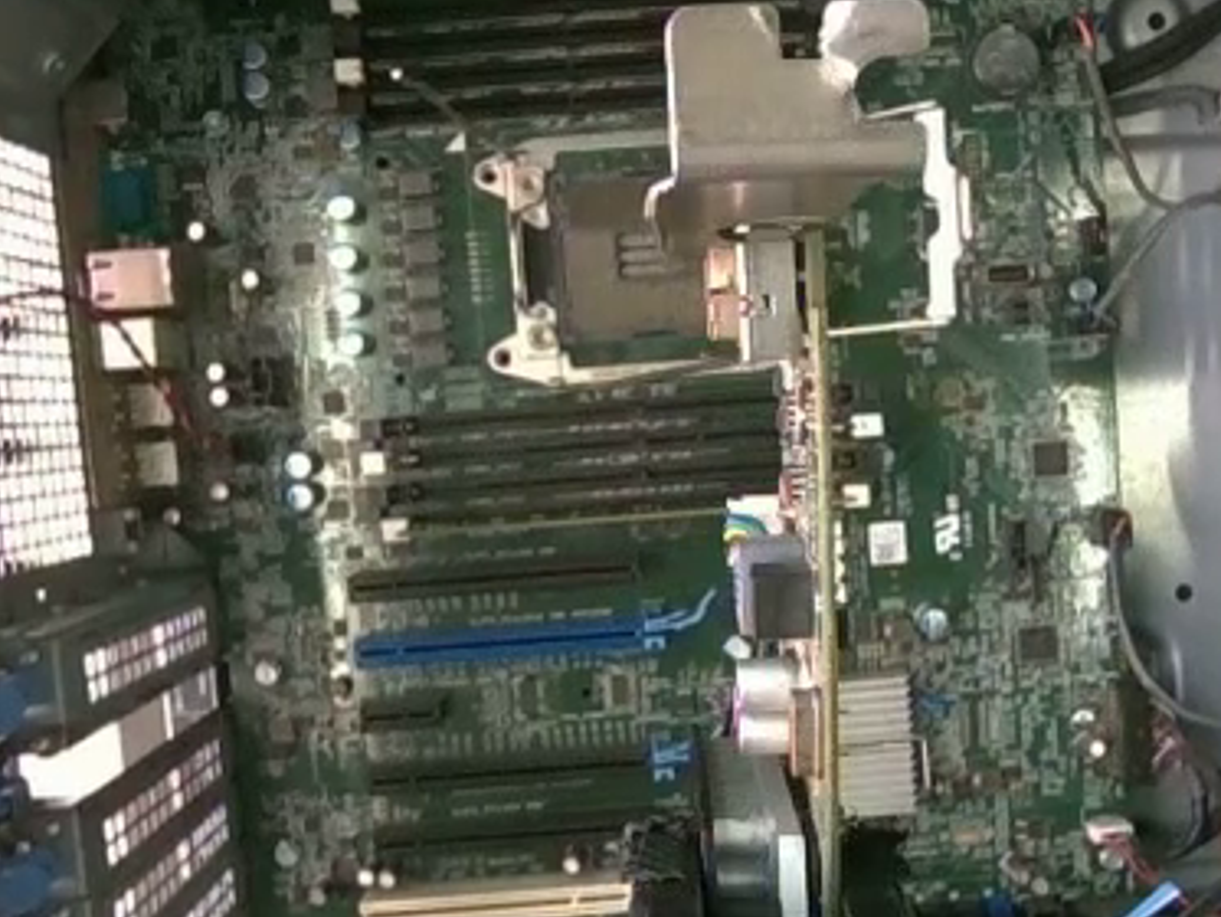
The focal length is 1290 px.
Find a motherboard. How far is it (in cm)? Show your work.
Location: (486, 469)
Opposite edges: (151, 499), (1115, 437)
Span in the image = sqrt((1115 - 151)^2 + (499 - 437)^2) = 966 px
Physical span ≈ 29.9 cm
Depth = focal length * physical span / span in the image = 1290 * 29.9 / 966 = 39.9 cm
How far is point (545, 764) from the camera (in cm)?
40.7
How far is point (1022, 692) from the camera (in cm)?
41.1
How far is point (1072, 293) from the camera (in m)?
0.401
